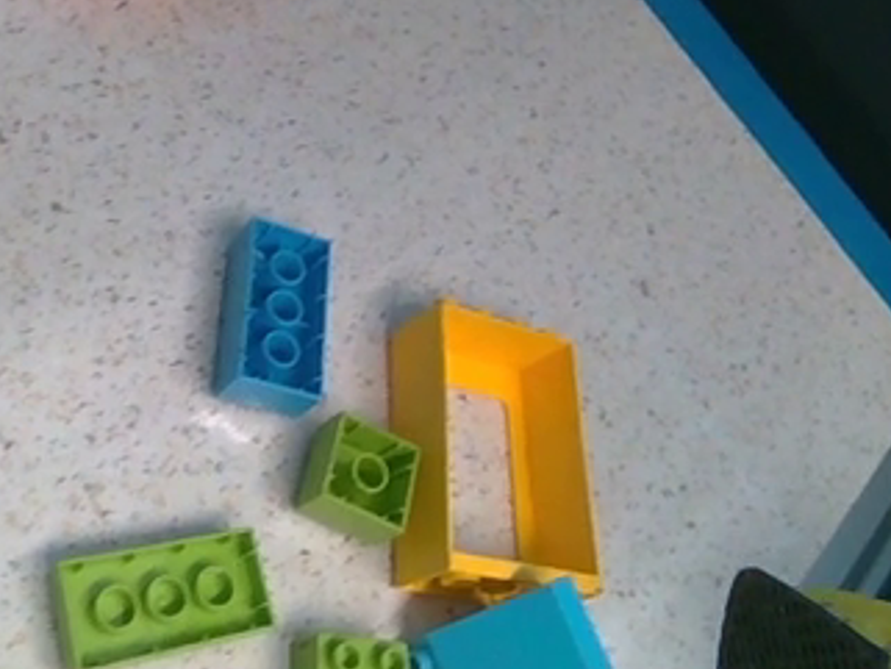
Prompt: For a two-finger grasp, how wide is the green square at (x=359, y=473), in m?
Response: Approx. 0.037m

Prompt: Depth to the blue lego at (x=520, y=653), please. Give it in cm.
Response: Approx. 33.7cm

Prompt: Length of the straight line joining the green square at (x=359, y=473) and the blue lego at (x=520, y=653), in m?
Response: Approx. 0.076m

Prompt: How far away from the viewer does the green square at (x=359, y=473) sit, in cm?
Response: Approx. 36.7cm

